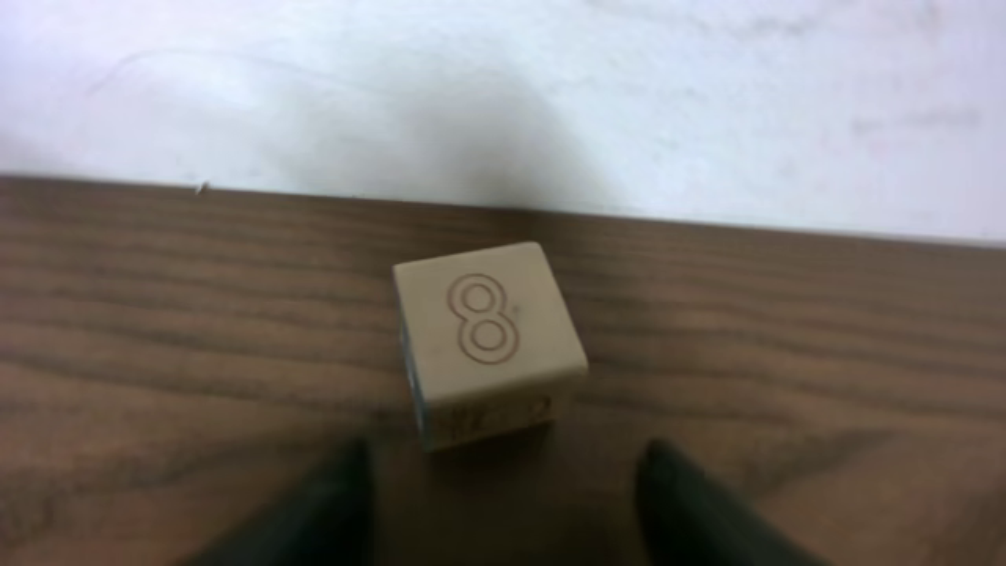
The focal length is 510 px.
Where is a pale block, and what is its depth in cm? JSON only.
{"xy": [491, 343], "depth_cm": 9.2}
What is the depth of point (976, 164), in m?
0.141
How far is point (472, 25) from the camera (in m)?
0.108
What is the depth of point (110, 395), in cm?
11.0
